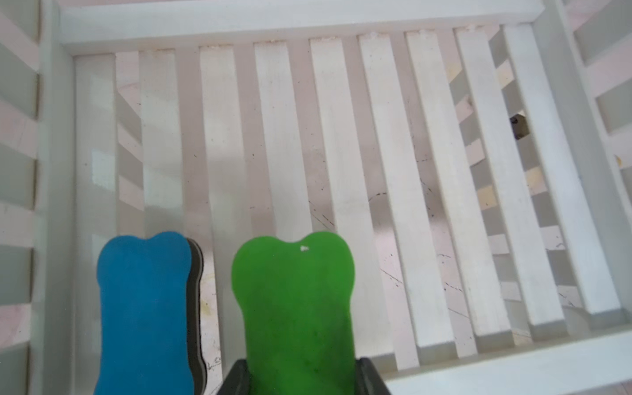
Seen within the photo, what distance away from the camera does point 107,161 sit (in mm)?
145

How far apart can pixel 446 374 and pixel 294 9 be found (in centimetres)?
18.7

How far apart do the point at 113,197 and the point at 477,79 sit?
210mm

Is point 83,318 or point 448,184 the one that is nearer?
point 83,318

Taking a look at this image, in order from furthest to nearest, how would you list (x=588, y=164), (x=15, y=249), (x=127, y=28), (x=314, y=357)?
(x=588, y=164) → (x=127, y=28) → (x=15, y=249) → (x=314, y=357)

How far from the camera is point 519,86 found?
18.7 centimetres

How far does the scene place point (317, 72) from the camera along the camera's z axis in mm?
171

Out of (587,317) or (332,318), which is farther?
(587,317)

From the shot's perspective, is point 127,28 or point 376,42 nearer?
point 127,28

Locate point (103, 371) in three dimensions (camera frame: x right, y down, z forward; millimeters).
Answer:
(-83, 63, 110)

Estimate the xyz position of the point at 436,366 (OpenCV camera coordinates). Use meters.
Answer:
(0.055, 0.074, 0.139)

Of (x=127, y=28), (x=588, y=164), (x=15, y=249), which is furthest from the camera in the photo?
(x=588, y=164)

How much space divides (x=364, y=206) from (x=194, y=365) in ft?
0.339

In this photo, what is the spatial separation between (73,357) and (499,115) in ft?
0.805

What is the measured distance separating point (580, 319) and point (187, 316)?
19.8 cm

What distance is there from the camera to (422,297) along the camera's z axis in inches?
5.89

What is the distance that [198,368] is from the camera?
0.119 m

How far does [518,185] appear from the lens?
6.75 inches

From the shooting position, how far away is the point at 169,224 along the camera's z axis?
0.142m

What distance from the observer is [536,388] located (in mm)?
138

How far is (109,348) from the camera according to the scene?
112 millimetres

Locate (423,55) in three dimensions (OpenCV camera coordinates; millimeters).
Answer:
(63, -78, 181)

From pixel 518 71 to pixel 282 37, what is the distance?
0.143m
